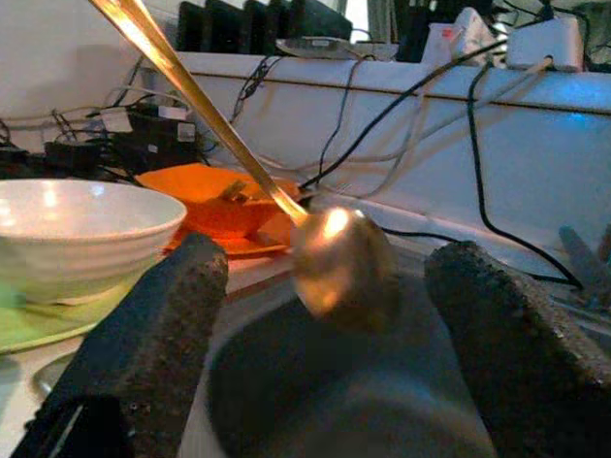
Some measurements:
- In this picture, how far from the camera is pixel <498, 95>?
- Estimated at 419 millimeters.
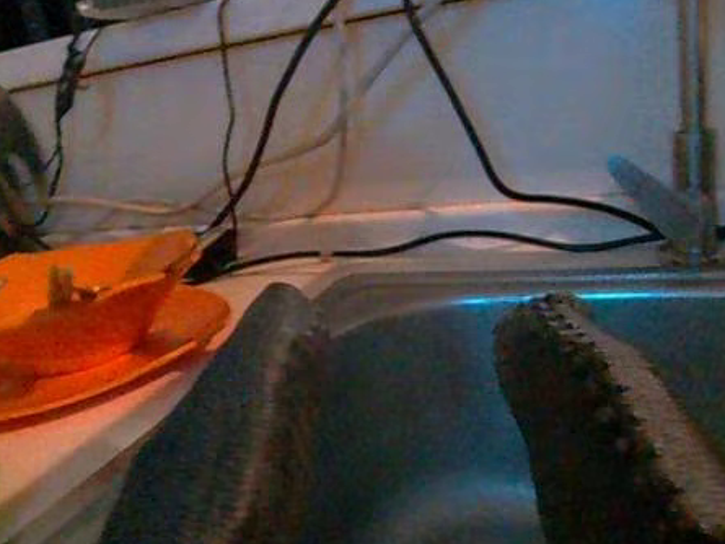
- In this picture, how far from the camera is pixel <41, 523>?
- Estimated at 274 millimeters.
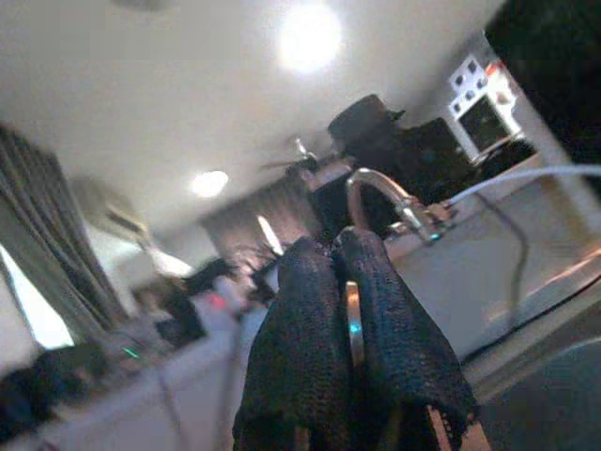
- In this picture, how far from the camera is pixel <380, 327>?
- Estimated at 63 millimeters.
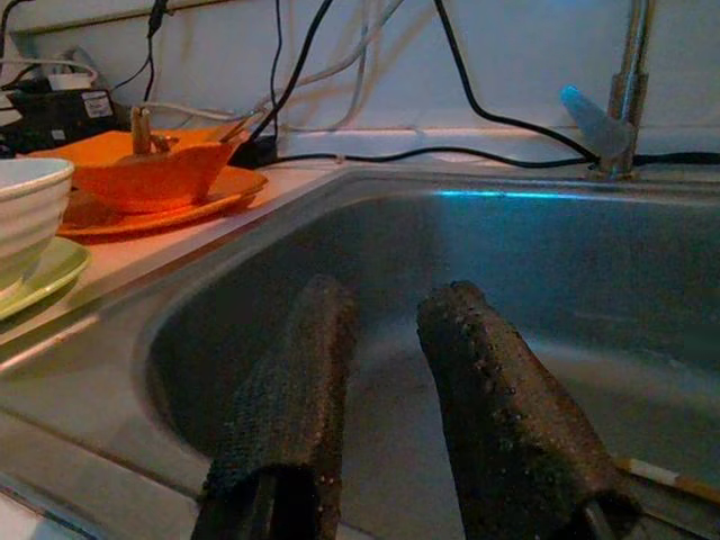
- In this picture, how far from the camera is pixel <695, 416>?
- Estimated at 356 millimeters.
